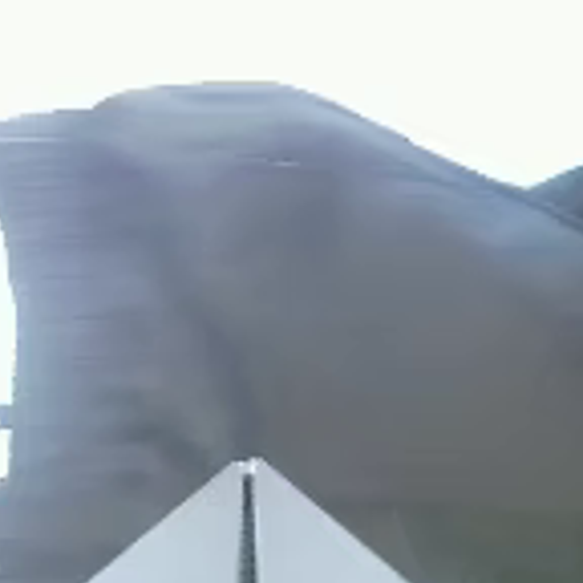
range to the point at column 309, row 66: 0.40 m.
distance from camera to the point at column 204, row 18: 0.40 m.
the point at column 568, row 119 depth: 0.39 m.
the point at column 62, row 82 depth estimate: 0.40 m.
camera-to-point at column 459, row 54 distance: 0.40 m.
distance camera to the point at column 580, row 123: 0.39 m.
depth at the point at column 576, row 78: 0.40 m.
